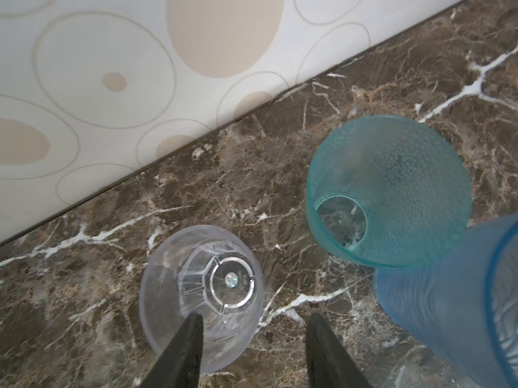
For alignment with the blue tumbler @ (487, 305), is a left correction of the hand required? No
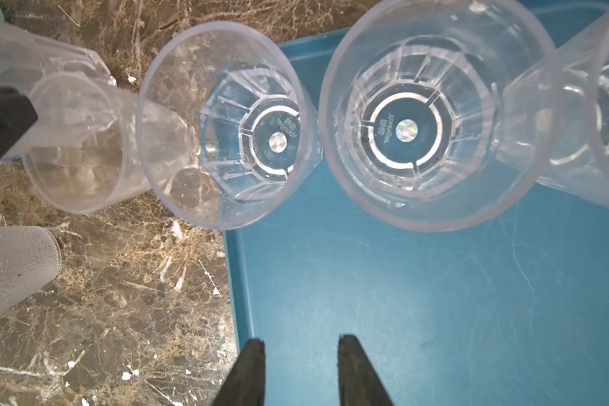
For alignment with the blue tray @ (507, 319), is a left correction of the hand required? No
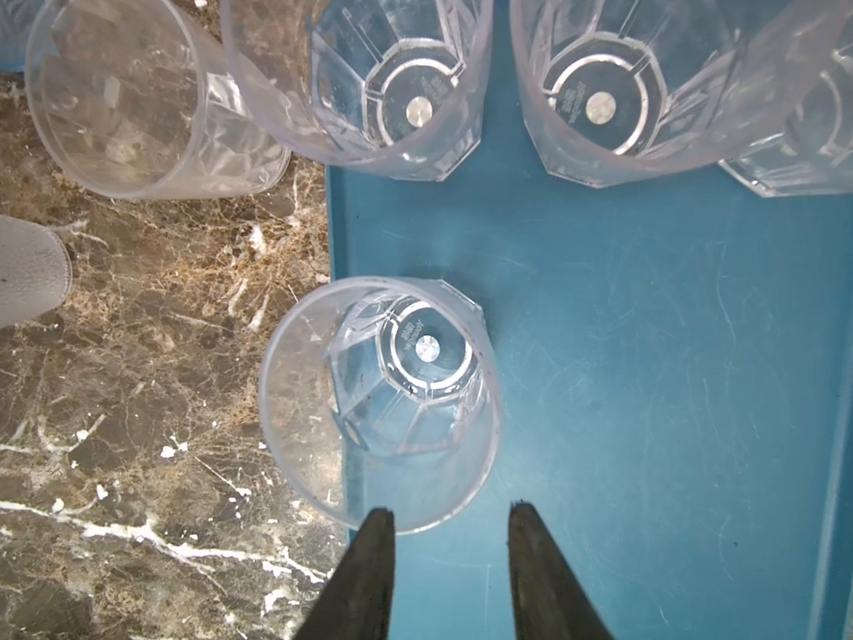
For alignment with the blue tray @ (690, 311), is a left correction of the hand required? No
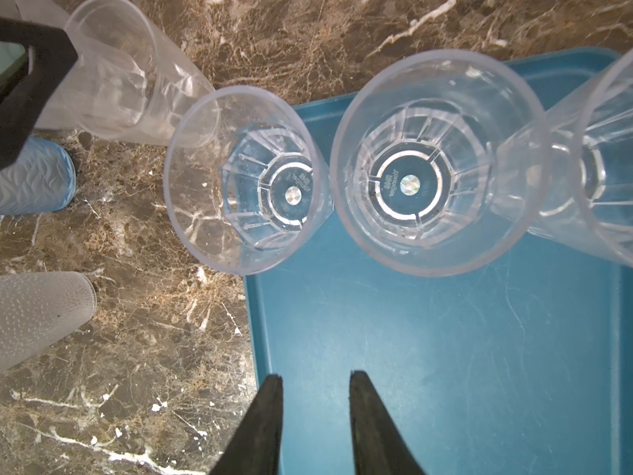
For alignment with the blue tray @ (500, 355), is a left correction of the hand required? No
